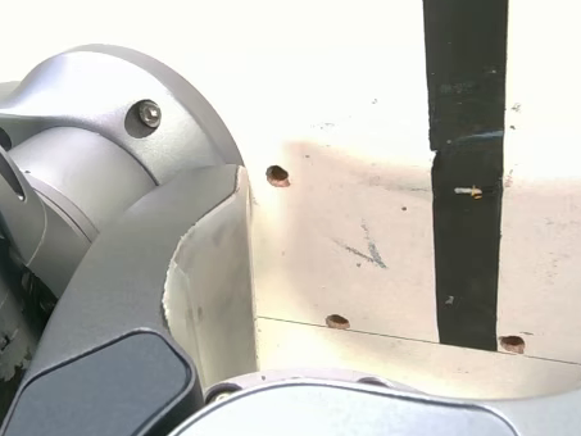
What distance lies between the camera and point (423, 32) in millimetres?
138

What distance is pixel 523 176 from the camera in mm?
151

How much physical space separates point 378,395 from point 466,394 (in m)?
0.171

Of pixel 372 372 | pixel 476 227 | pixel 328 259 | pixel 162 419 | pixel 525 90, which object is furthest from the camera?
pixel 372 372

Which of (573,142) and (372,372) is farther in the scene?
(372,372)

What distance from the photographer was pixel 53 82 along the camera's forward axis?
17.0 centimetres

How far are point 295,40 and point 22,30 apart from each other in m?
0.109

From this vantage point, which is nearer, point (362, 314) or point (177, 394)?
point (177, 394)

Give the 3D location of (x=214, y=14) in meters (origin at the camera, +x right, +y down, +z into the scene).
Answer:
(-0.024, -0.063, 0.153)

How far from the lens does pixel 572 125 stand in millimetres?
139

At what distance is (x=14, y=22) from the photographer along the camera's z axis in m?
0.180

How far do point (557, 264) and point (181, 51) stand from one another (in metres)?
0.139

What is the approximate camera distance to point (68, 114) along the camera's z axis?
0.164m

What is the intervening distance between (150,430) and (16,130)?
0.145 meters

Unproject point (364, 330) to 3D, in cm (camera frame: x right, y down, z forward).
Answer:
(3.0, 4.6, 20.9)

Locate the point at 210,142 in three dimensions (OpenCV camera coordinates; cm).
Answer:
(-2.7, -2.6, 16.9)

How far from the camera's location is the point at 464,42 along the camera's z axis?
13.6 cm

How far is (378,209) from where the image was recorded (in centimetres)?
17.4

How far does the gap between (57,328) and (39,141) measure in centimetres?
10.4

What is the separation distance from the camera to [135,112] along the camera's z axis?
0.540 feet

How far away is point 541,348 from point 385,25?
125 mm

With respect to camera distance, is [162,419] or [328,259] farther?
[328,259]

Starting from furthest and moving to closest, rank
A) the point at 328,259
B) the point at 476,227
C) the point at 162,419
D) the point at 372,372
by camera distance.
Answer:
the point at 372,372 > the point at 328,259 > the point at 476,227 > the point at 162,419
